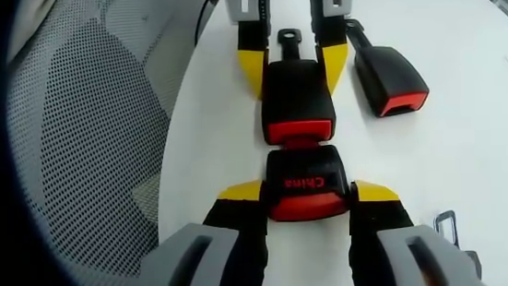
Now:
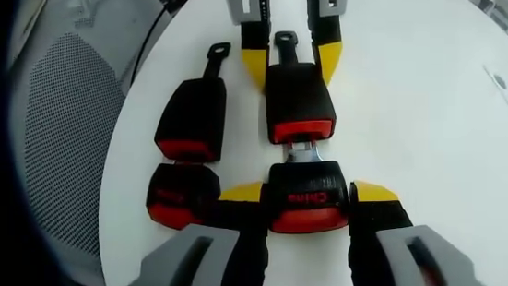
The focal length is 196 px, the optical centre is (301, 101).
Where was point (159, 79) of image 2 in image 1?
[224, 64]
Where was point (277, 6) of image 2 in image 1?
out of view
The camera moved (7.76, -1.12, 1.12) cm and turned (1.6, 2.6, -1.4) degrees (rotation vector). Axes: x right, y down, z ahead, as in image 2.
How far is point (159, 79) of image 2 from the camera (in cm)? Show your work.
Match in image 1: (224, 64)
Lens distortion: too large to triangulate
Depth by eye ≈ 19.3 cm
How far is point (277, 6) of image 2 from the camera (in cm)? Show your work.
Match in image 1: out of view, so can't triangulate
Depth by eye ≈ 30.4 cm
